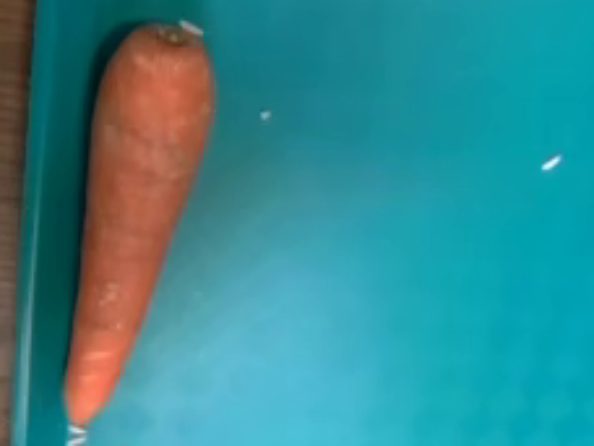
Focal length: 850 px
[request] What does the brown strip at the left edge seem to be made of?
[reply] Wood, or something wood-look
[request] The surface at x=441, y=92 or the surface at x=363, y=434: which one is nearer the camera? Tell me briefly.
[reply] It's the surface at x=441, y=92.
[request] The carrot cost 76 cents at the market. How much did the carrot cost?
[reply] The carrot cost 76 cents.
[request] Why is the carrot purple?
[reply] The carrot isn't purple; it's orange.
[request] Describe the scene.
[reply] A single whole orange carrot lies on a teal surface, with its wide end toward the top of the photo. A few small white bits are scattered on the surface, and a strip of brown wood-like surface shows along the left edge.
